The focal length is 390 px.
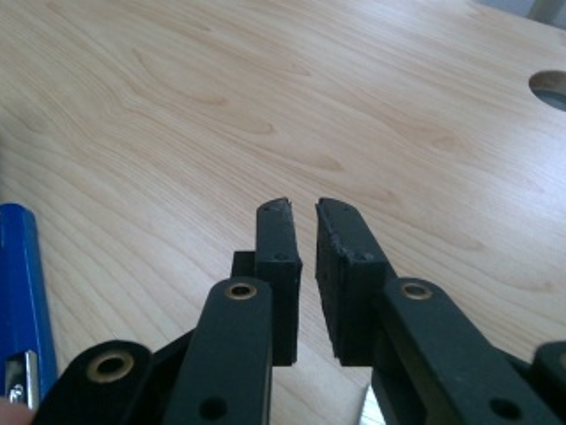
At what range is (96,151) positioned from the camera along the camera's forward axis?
22.7 cm

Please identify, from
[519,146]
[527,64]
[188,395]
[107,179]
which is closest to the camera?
[188,395]

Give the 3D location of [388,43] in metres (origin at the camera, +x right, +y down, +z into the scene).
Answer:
(0.082, -0.133, 0.303)

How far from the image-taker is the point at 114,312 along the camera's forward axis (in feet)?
0.554

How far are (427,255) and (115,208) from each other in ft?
0.530

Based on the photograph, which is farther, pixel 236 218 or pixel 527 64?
pixel 527 64

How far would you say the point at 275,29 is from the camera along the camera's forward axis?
0.313 metres

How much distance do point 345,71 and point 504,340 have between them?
0.200 m

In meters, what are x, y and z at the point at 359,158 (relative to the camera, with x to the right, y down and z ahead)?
(0.045, -0.032, 0.227)

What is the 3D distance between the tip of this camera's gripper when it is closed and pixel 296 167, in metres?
0.115

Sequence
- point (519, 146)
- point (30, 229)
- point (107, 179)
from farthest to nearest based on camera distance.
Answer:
1. point (519, 146)
2. point (107, 179)
3. point (30, 229)

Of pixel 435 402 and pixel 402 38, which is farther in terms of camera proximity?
pixel 402 38

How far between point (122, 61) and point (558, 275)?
304 millimetres

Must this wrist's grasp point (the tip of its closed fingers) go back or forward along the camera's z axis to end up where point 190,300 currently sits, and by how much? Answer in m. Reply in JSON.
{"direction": "forward", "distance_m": 0.060}

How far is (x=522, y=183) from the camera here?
0.219 metres

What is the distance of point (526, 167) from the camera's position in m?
0.227

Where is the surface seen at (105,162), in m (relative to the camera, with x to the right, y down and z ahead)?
(-0.104, -0.030, 0.222)

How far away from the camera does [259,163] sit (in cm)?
22.3

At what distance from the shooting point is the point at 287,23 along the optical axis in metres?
0.318

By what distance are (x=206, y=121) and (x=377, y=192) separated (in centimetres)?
11.6

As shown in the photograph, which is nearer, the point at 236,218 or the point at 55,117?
the point at 236,218

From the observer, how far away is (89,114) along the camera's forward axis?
246mm

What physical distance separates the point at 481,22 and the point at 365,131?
181 mm

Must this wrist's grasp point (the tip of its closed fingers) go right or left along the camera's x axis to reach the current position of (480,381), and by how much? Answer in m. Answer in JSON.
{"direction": "right", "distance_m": 0.020}

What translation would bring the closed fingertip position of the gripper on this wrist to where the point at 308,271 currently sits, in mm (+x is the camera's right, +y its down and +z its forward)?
(6, 22, 70)

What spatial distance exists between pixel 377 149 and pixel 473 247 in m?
0.077

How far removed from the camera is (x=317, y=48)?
296 millimetres
